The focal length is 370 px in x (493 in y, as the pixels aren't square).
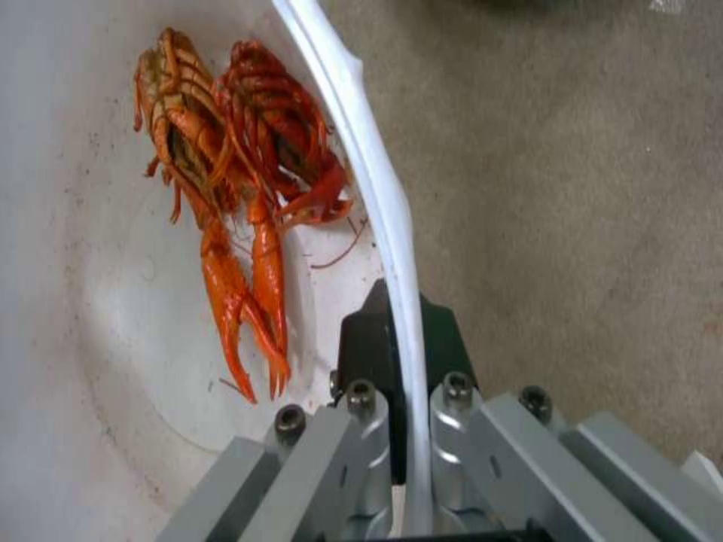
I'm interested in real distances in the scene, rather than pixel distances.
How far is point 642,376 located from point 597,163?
0.30 m

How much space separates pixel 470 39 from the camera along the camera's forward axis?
659mm

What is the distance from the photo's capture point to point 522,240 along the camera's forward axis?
0.68m

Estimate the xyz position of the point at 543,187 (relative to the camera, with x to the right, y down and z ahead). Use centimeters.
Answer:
(32.4, -11.3, 65.6)

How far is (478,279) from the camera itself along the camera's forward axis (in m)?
0.72

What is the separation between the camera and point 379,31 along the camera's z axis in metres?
0.71

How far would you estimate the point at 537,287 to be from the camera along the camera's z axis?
686 millimetres

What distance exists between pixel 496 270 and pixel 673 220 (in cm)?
28.5

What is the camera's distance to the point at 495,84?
0.66 m

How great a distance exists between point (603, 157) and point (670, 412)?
0.37 m

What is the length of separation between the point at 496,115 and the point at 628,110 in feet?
0.67

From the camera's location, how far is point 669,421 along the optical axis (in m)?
0.67

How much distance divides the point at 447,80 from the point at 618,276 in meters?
0.40

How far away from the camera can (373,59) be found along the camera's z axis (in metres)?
0.72

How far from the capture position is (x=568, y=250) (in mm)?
658

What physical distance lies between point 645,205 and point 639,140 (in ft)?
0.27

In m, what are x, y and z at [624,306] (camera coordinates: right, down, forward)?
(0.467, 0.047, 0.650)

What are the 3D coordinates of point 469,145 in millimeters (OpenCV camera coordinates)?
(202, -177, 691)
